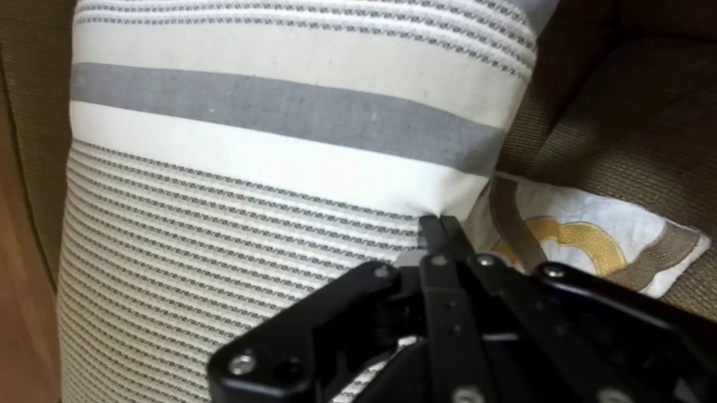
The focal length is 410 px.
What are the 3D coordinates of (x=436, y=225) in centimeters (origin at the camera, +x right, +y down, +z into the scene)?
(2.9, 0.9, 15.7)

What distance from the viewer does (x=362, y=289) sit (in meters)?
0.111

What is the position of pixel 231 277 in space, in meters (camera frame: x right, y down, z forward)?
(-0.060, 0.034, 0.189)

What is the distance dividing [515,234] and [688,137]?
0.140 m

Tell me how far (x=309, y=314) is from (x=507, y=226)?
258mm

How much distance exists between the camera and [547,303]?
0.324 feet

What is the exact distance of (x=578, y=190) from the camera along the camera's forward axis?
1.155 feet

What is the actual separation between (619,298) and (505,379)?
4.7 centimetres

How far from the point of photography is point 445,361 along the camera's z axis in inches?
3.04

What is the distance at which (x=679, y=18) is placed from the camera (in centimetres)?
34.5

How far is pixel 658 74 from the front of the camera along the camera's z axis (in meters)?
0.339

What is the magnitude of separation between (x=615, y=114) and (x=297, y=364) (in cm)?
36.9

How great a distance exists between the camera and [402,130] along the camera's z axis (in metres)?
0.163

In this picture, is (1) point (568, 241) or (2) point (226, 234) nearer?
(2) point (226, 234)

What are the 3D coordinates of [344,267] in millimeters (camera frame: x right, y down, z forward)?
(-7, 28, 177)

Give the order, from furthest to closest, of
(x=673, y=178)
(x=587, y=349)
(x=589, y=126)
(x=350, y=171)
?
(x=589, y=126)
(x=673, y=178)
(x=350, y=171)
(x=587, y=349)

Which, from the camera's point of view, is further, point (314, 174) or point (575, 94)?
point (575, 94)

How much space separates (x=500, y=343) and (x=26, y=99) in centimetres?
52.3

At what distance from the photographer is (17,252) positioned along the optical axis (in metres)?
0.475

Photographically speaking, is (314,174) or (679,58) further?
(679,58)

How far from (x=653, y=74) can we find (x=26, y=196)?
0.637m

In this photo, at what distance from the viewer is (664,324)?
97 millimetres

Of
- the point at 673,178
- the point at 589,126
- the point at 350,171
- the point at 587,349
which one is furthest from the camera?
the point at 589,126
